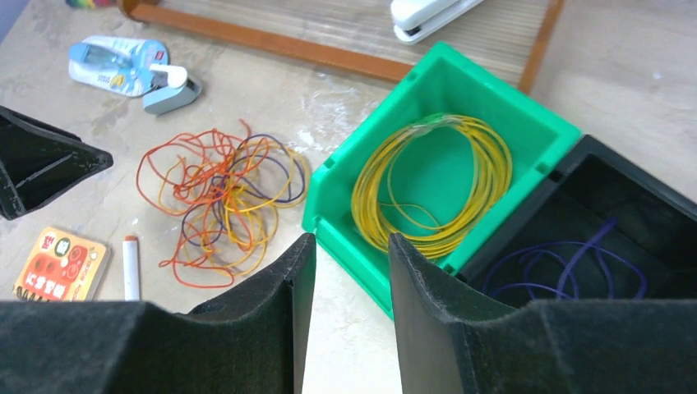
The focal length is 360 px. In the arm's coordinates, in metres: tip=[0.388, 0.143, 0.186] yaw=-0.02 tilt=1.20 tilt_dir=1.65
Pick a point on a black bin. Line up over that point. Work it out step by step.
Black bin: at (598, 199)
Spot straight below the gripper: (404, 275)
Offset right in the picture ≈ 0.147 m
Offset up in the picture ≈ 0.047 m
Picture right, in the arm's axes = (cos(yaw), sin(yaw)) = (cos(-0.02), sin(-0.02)) = (1.000, -0.020)
Picture up, in the arm's axes = (-sin(yaw), cos(yaw)) = (0.020, 1.000)
Move = offset right · picture right + offset up · picture up = 0.147 · (1.000, -0.020) + 0.047 · (0.020, 1.000) = (0.148, 0.044) m
Goal = tip + move = (0.388, 0.143) + (0.148, 0.044) = (0.536, 0.187) m
Length of the move = √(0.148² + 0.044²) = 0.154 m
Lined up before moving (within 0.02 m)? 0.154 ≥ 0.02, so no
